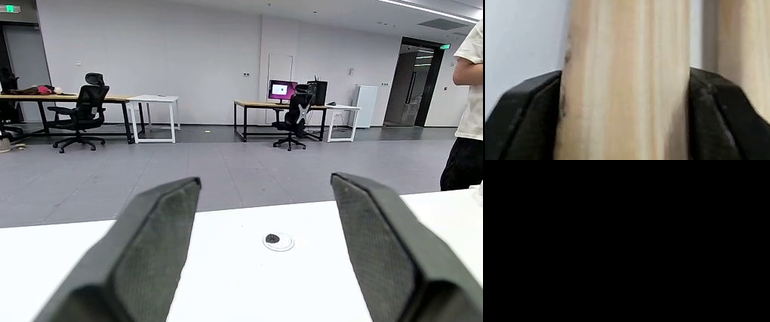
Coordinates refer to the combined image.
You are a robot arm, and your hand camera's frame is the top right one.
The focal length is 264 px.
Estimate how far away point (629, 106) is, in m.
0.079
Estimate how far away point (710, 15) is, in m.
0.120
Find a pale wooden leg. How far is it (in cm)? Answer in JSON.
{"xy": [631, 9], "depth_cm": 8.8}
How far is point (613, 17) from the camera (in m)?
0.086
